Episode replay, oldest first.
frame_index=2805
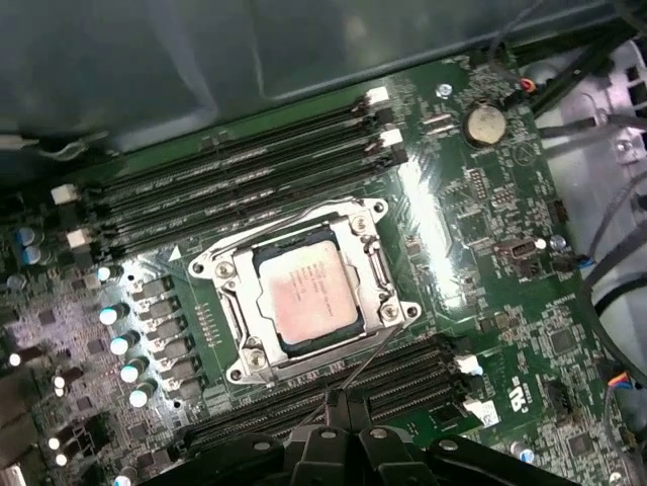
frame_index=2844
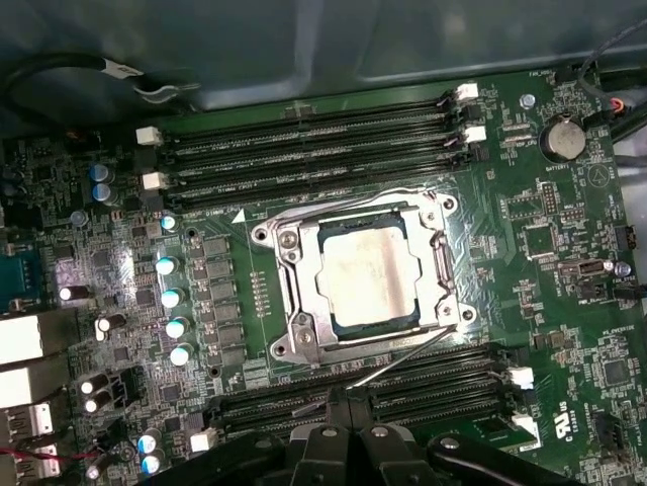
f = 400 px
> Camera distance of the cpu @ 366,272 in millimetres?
191
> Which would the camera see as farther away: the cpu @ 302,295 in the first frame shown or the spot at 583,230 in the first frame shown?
spot at 583,230 in the first frame shown
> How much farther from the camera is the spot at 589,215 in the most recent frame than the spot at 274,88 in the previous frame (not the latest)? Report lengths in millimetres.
29
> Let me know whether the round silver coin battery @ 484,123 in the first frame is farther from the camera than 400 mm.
no
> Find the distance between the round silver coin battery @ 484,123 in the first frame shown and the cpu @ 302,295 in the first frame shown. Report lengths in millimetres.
128
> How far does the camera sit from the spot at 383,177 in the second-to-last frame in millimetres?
207
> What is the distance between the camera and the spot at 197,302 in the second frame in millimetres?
191
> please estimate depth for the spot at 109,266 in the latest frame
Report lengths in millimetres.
188
